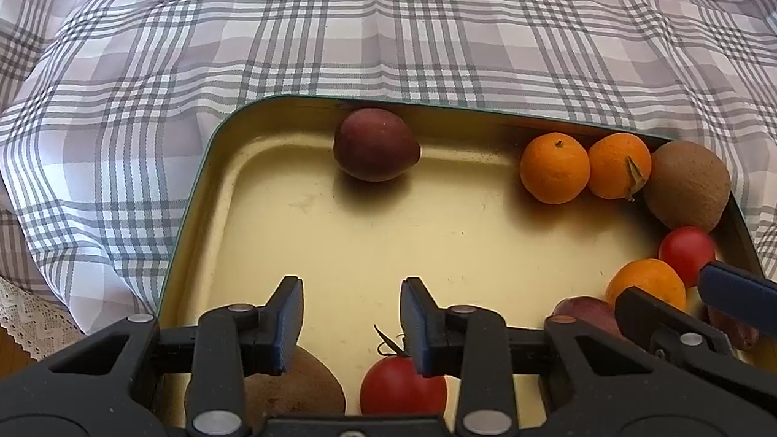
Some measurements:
If this photo were mirrored horizontally, would the brown fruit @ <295, 386> appear to the left or right of the tomato @ <687, 248>?
1: right
2: left

1

If you slide a card upward over the picture from the bottom, which of the tomato @ <687, 248> or the dark passion fruit @ <376, 145> disappears later?
1: the tomato
2: the dark passion fruit

2

If you kept only the pixel columns with index above width / 2, would the tomato @ <687, 248> still be visible?
1: no
2: yes

2

After spinning the image a full circle, would the kiwi lie right or left of centre?
1: left
2: right

2

One statement says the kiwi is right of the image centre; another says it is left. Which should be rejected, the first or the second?
1: the second
2: the first

1

A rope from the camera is just long enough to reach the brown fruit @ <295, 386>. Would it reach the dark passion fruit @ <376, 145> too?
1: yes
2: no

2

